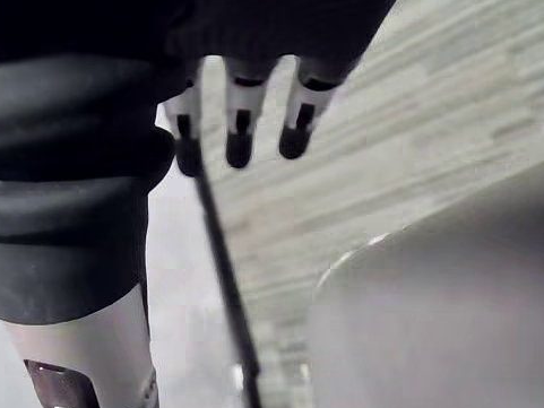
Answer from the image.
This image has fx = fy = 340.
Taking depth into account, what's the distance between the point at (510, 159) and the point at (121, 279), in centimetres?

About 59.9 centimetres apart.

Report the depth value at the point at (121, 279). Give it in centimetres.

6.3 centimetres from the camera.

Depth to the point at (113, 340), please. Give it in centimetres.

Close to 6.6 centimetres.

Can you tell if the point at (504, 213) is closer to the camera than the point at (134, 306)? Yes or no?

no

